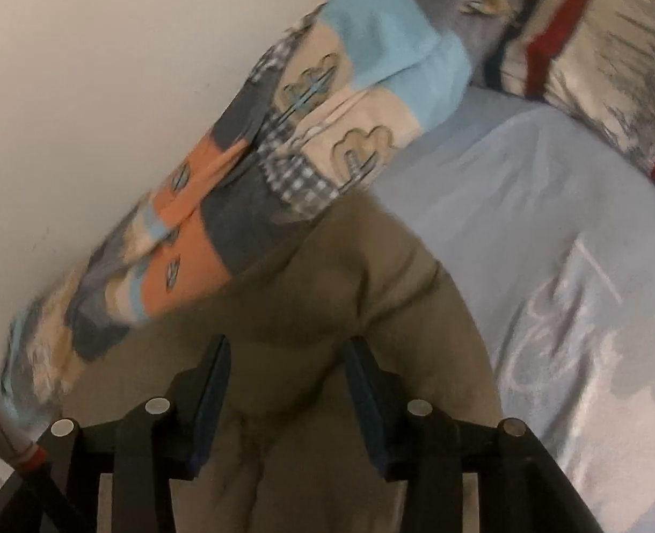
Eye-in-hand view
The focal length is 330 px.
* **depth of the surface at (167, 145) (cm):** 77.8
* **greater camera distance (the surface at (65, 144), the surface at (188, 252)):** surface at (65, 144)
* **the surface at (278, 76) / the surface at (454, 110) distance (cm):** 26.1
